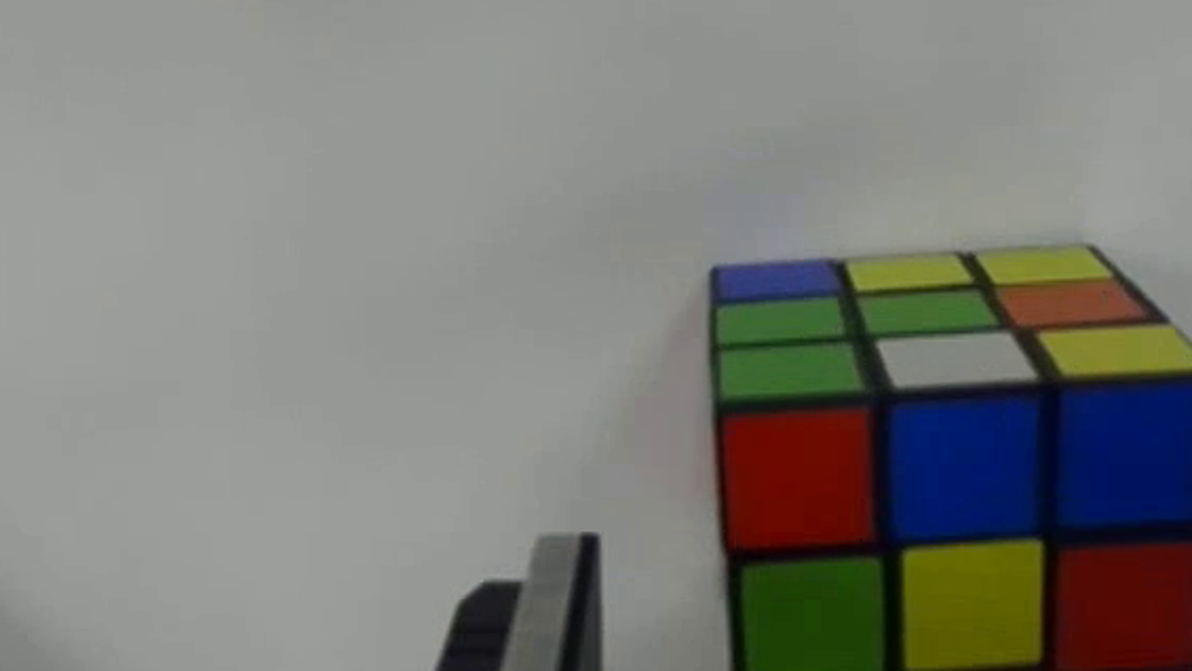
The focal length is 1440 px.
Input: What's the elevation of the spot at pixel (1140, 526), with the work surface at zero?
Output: 0.053 m
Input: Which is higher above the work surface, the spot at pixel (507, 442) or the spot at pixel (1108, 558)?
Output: the spot at pixel (1108, 558)
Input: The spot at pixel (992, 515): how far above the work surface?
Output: 0.053 m
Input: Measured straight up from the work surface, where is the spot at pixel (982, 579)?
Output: 0.053 m
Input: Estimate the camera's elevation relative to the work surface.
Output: 0.193 m
